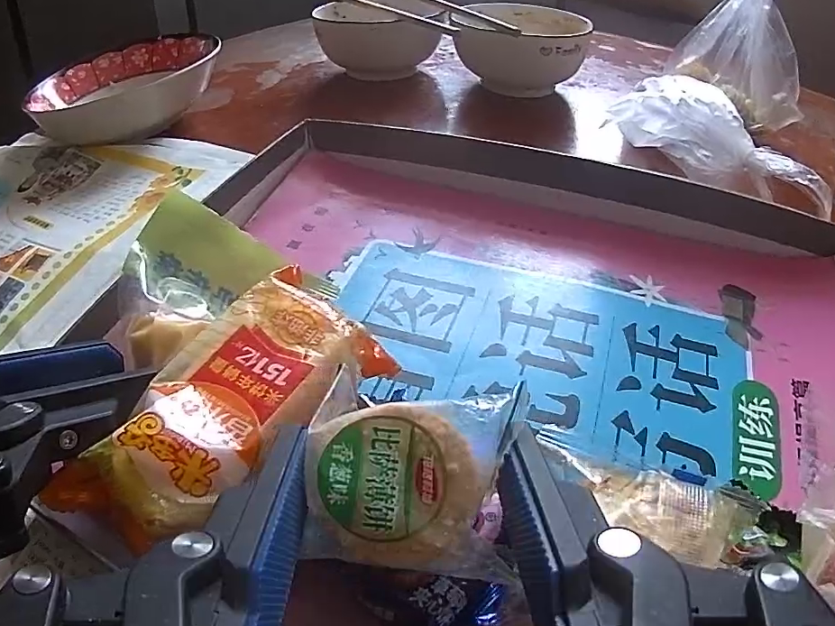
To fit around the green label near column 380, row 473, the fingers should spread 25 mm.
Out of the candy bag near column 266, row 363 and the green label near column 380, row 473, the one further from the camera is the candy bag.
